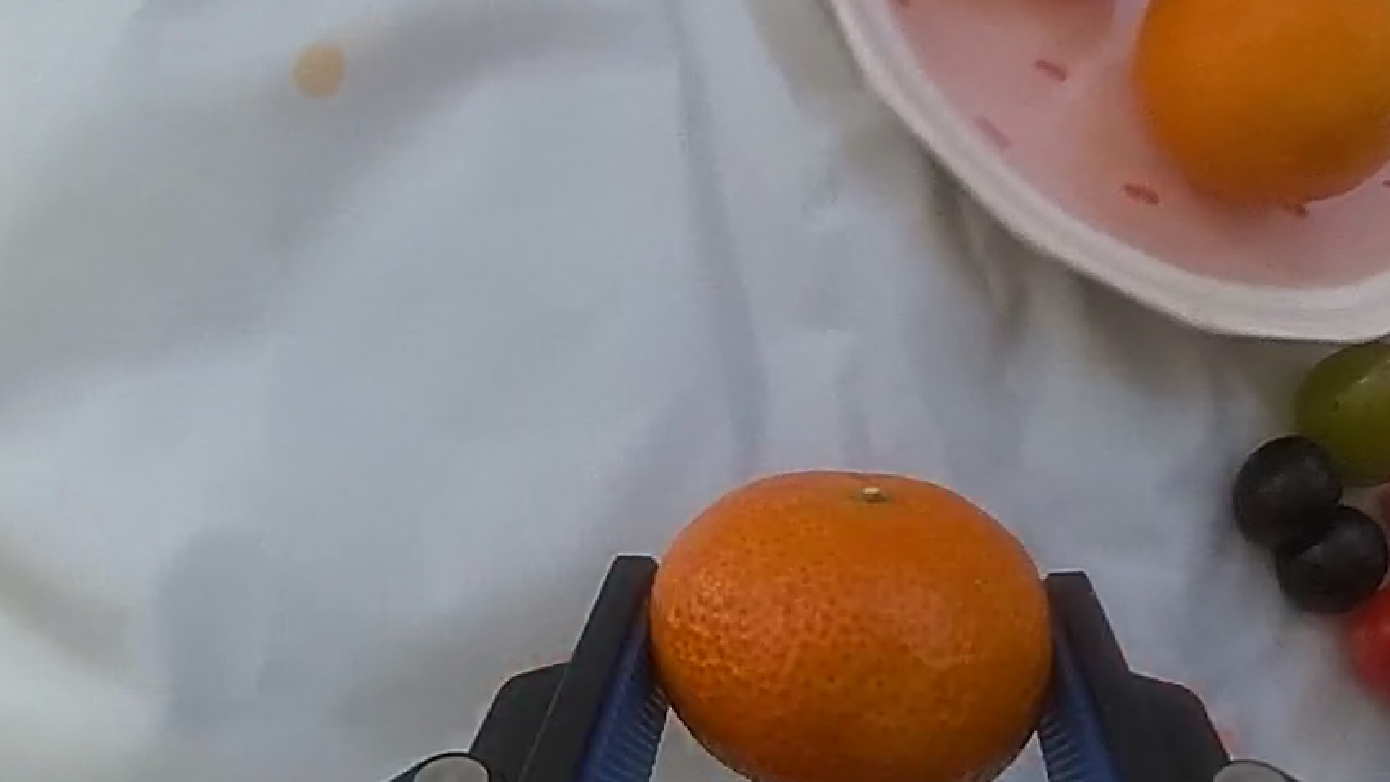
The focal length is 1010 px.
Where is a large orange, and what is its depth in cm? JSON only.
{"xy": [844, 630], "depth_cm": 9.5}
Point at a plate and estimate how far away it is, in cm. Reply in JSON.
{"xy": [1008, 69], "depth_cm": 21.8}
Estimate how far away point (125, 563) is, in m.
0.143
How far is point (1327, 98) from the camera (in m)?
0.175
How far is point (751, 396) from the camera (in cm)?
17.8
